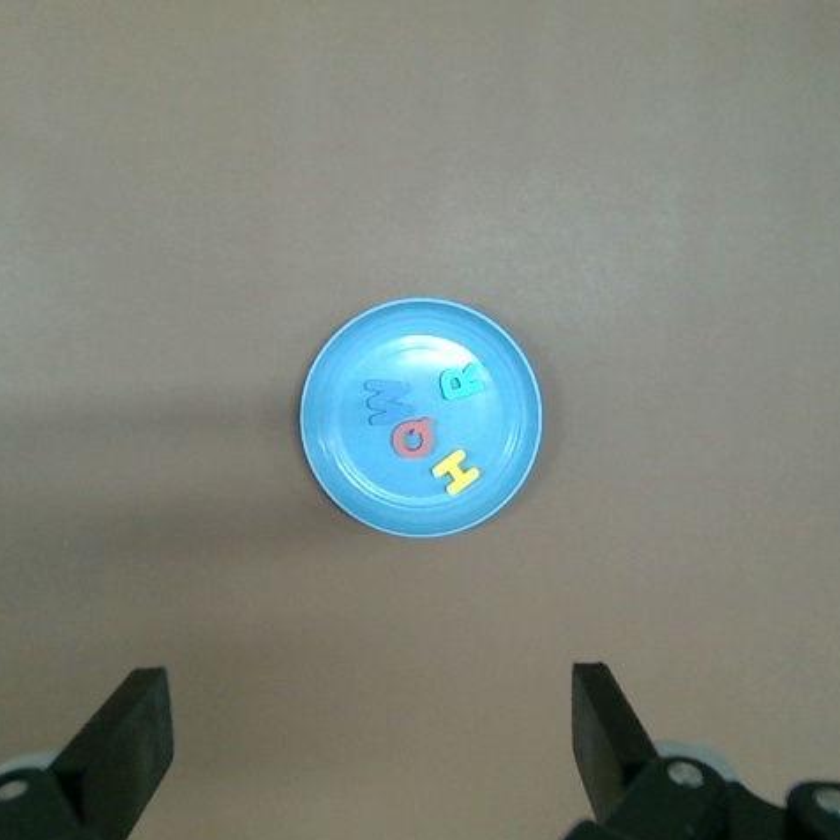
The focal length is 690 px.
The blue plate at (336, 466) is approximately 20 cm in width.
